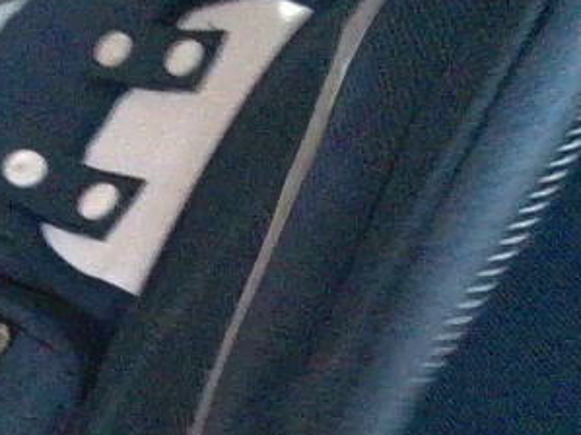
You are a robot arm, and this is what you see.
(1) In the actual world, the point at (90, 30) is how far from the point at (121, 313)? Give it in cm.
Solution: 13.2 centimeters
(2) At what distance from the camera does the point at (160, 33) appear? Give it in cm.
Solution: 28.4 centimeters
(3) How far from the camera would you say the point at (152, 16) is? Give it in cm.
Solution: 29.1 centimeters
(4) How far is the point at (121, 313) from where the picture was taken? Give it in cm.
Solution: 21.9 centimeters
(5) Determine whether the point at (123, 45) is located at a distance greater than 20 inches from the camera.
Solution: no
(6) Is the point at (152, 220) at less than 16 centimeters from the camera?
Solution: no
